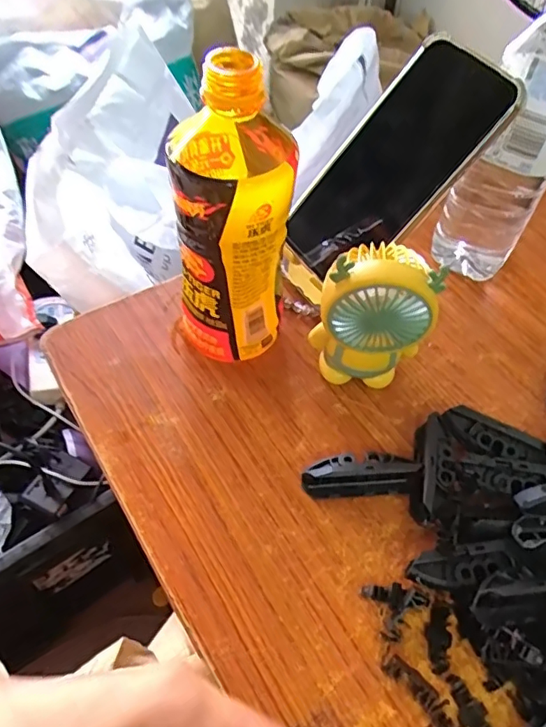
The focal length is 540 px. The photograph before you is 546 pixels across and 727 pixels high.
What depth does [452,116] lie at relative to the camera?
1.106ft

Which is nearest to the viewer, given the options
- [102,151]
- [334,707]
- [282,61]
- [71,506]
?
[334,707]

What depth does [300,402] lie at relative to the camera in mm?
372

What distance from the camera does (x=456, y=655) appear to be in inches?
11.14

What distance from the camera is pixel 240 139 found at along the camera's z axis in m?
0.325

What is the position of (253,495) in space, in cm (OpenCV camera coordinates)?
(-1.2, 8.1, 33.0)

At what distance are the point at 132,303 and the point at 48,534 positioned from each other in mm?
325

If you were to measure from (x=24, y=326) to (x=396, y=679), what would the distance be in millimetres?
577

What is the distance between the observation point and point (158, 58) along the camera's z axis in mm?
774

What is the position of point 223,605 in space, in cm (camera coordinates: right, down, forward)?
(-2.7, 13.0, 29.1)

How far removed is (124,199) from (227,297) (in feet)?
1.295

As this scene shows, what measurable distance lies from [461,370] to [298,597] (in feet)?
0.660

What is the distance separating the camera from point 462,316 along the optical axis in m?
0.431

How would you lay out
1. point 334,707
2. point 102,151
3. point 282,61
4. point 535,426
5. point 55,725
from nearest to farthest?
point 55,725
point 334,707
point 535,426
point 102,151
point 282,61

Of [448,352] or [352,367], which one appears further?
[448,352]

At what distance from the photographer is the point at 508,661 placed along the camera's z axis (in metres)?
0.268

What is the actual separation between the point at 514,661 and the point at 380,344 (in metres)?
0.182

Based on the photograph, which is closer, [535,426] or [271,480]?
[271,480]

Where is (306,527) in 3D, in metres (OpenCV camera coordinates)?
(0.020, 0.097, 0.321)

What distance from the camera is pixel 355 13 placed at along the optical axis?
1.197m

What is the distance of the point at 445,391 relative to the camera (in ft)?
1.261

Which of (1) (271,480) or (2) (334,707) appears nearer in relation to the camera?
(2) (334,707)

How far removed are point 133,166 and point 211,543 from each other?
493 mm
